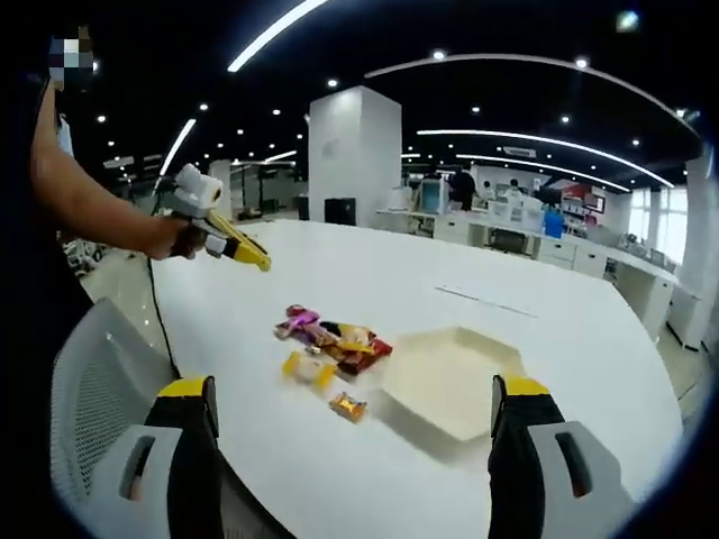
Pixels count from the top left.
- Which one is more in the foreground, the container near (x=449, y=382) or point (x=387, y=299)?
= container near (x=449, y=382)
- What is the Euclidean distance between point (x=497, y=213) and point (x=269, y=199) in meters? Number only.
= 5.44
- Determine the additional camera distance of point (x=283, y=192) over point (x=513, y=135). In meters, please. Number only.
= 2.32
